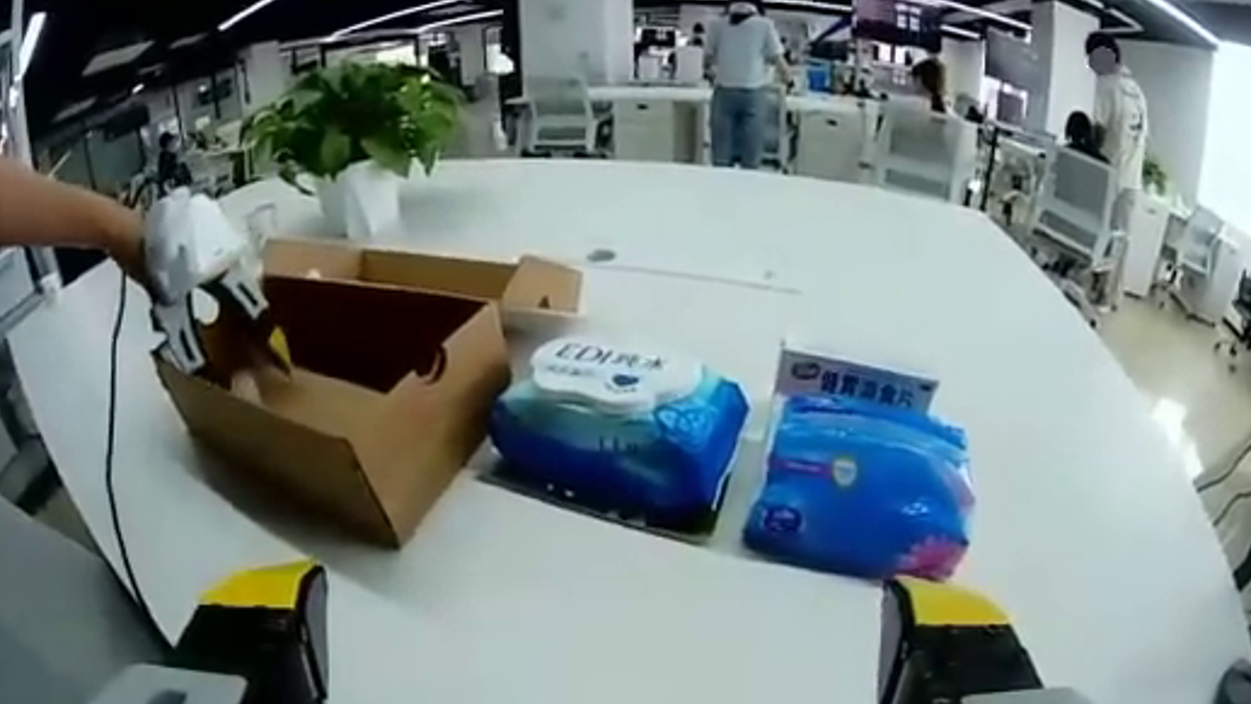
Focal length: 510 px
Pushing the blue wipes pack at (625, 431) to the potted plant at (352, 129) moves it, in depth from the camera, farther
The box at (369, 431) reaches the potted plant at (352, 129) after moving, by the camera's directions, 10.6 in to the left, 14.7 in up and 16.9 in forward.
The photo shows the blue wipes pack, relative to the potted plant, on the right.
the on-screen vertical direction for getting the blue wipes pack to the potted plant is up
